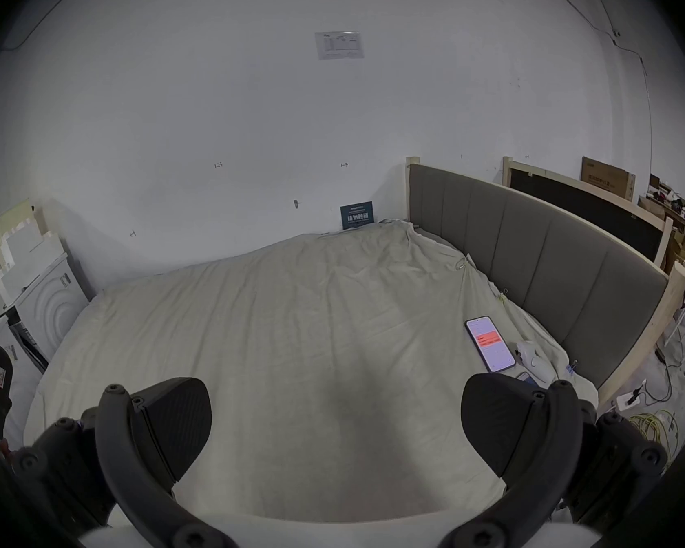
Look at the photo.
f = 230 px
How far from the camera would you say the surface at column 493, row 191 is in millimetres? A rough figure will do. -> 563 mm
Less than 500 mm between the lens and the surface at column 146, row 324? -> No
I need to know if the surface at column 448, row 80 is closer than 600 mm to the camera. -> No
